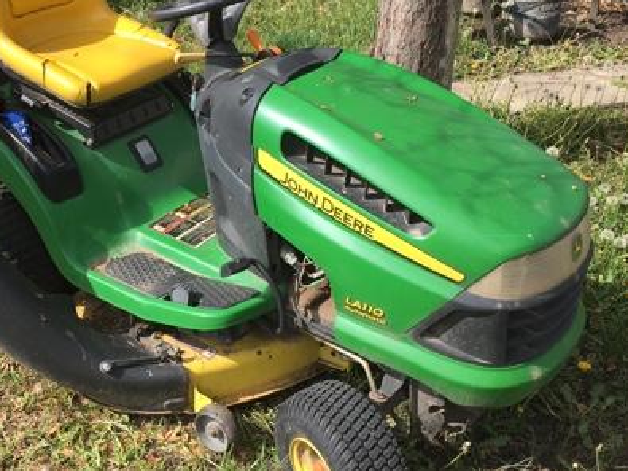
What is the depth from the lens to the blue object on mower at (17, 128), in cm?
274.2
